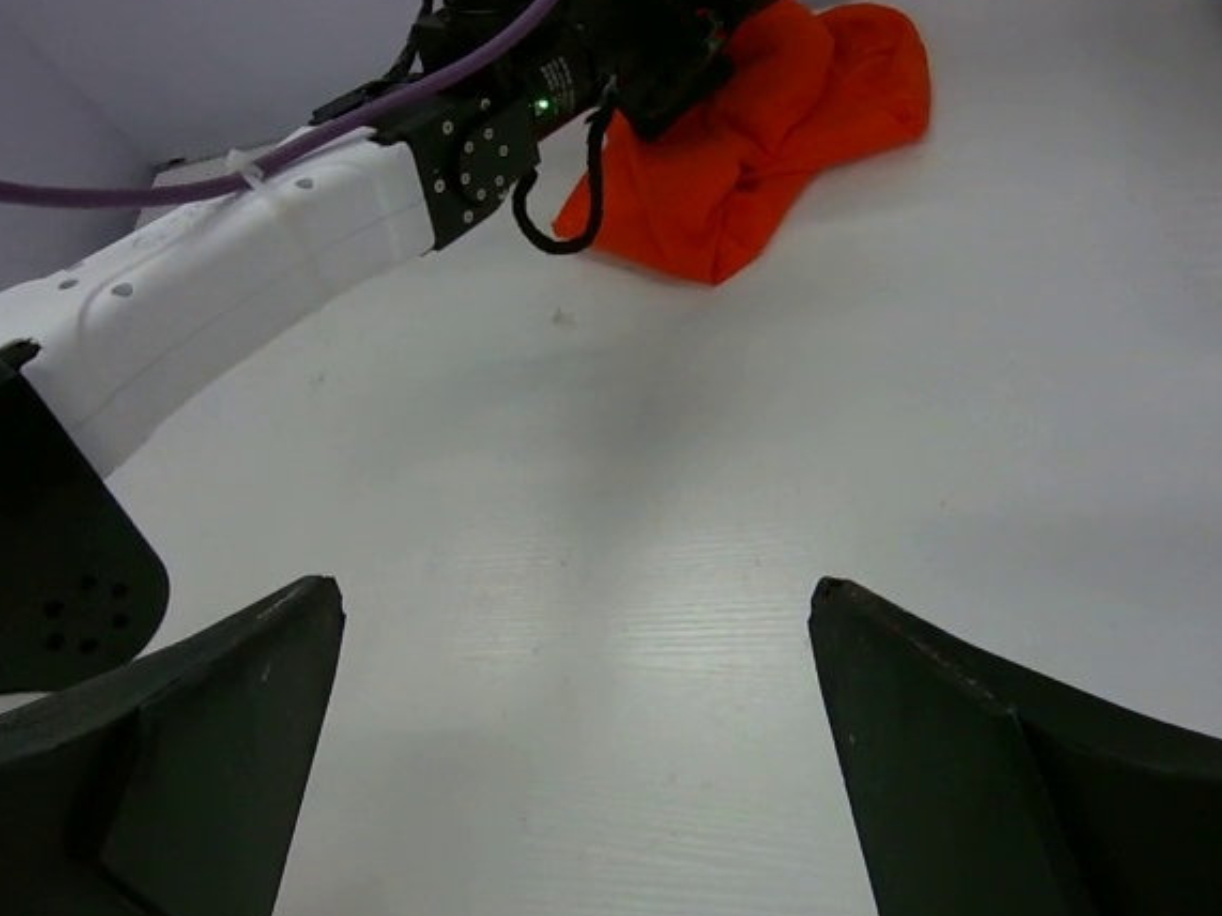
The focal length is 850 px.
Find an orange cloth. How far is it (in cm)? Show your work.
Location: (827, 88)
Endpoints: (603, 250), (910, 22)
Apparent span = √((910 - 603)² + (250 - 22)²) = 382 px
Real span ≈ 25.3 cm
Distance = focal length · real span / apparent span = 850 · 25.3 / 382 = 56.3 cm
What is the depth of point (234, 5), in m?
0.715
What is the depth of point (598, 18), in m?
0.432
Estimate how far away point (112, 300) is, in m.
0.285
